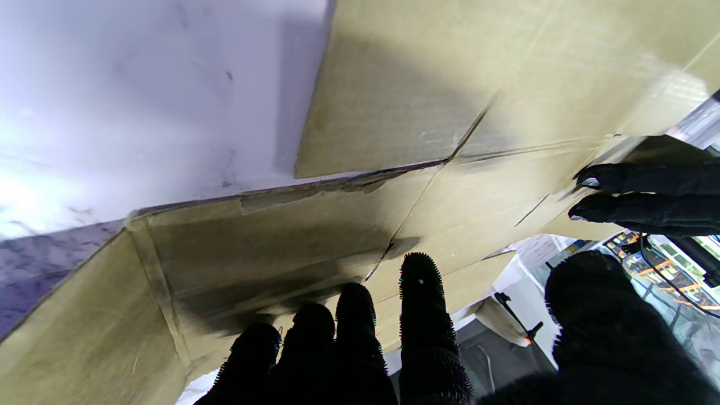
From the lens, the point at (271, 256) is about ninety-six millimetres away.
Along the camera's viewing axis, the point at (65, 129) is fifty-one millimetres out.
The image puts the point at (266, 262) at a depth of ninety-seven millimetres.
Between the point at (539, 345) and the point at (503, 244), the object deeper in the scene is the point at (539, 345).
